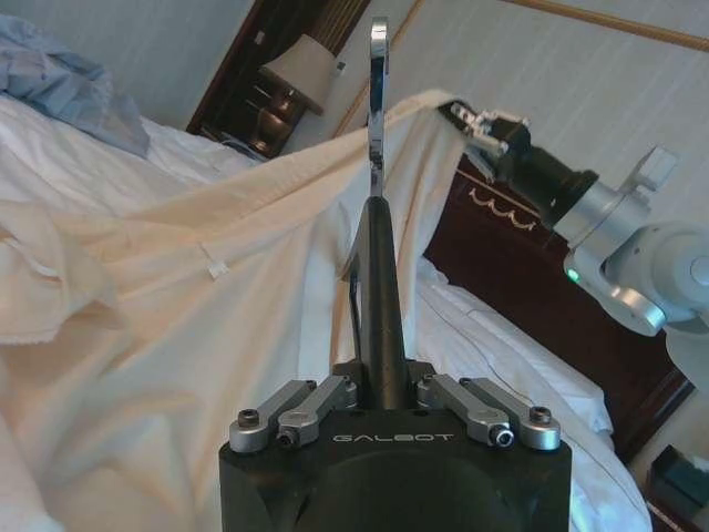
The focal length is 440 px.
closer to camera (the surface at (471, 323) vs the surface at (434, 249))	the surface at (471, 323)
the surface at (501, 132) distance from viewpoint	0.42 m
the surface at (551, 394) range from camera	1.05 m
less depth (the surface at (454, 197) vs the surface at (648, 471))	the surface at (648, 471)
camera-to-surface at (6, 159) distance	0.56 m
